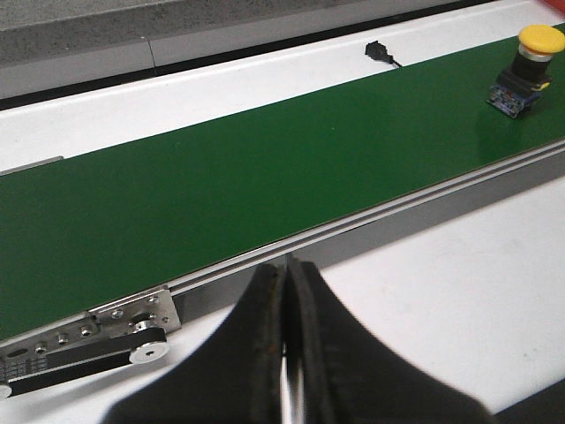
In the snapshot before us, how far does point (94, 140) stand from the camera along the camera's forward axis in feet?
1.58

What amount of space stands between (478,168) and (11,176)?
0.39 m

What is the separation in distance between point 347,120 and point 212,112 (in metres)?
0.18

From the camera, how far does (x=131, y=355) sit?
11.74 inches

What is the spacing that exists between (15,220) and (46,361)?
0.383ft

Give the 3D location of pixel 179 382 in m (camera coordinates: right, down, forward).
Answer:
(-0.015, 0.028, 0.064)

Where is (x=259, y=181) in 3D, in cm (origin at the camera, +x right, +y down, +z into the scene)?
(-2.0, -0.9, 35.8)

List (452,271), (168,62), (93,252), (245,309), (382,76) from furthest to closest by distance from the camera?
1. (168,62)
2. (382,76)
3. (452,271)
4. (93,252)
5. (245,309)

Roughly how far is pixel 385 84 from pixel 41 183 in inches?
12.87

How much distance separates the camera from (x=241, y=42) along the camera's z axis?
1.885 feet

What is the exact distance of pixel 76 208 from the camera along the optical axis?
341mm

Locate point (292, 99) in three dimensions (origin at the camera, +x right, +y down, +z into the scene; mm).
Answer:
(9, -91, 424)

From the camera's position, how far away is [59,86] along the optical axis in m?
0.53

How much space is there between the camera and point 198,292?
0.37 metres

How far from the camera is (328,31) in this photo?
2.022ft

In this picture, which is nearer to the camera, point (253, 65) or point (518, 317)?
point (518, 317)

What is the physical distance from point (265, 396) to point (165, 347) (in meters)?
0.27

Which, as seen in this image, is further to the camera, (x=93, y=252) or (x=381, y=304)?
(x=381, y=304)

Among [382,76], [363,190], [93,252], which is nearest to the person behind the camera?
[93,252]

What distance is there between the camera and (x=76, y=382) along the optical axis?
0.33 meters

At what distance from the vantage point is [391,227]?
1.346 ft

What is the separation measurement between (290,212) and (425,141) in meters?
0.14

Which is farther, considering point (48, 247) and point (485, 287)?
point (485, 287)
